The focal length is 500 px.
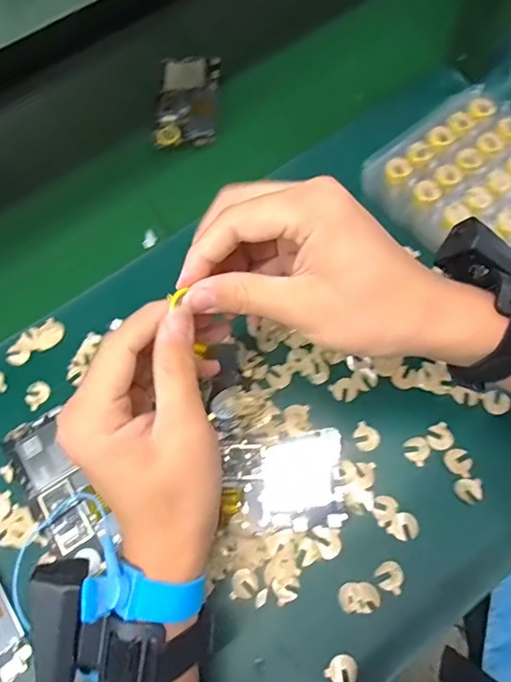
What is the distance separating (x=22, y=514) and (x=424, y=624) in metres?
0.283

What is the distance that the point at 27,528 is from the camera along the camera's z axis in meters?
0.352

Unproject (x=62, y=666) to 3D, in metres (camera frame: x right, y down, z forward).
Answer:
(-0.104, 0.175, 0.269)

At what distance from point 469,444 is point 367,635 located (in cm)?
14.4

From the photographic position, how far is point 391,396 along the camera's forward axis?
0.374 m

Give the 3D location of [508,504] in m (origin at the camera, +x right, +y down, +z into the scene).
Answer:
(0.171, 0.111, 0.338)

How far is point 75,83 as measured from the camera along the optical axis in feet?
3.313

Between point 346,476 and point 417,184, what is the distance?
9.39 inches

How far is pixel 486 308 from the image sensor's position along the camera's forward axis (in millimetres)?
255

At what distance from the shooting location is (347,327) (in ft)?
0.832

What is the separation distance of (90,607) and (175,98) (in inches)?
18.83

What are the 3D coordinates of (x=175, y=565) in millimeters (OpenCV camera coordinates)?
(-41, 116, 257)

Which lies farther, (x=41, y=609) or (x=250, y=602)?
(x=250, y=602)

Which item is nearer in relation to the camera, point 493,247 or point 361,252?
point 361,252

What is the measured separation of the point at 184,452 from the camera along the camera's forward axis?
0.246 meters

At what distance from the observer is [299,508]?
34.3cm

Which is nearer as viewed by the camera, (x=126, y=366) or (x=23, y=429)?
(x=126, y=366)

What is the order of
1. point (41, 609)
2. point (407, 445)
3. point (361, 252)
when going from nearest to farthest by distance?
point (361, 252) < point (41, 609) < point (407, 445)

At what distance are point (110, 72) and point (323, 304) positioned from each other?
3.122 ft

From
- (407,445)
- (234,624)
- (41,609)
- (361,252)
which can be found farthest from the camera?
(407,445)

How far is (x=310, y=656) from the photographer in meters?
0.314

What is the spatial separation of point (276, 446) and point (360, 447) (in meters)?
0.060

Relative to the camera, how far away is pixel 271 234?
24.8 centimetres
